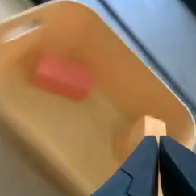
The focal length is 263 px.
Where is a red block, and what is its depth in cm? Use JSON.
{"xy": [61, 77], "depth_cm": 27.7}
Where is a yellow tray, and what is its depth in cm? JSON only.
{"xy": [85, 109], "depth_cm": 31.0}
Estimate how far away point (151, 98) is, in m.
0.30
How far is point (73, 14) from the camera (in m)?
0.28
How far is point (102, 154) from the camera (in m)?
0.30
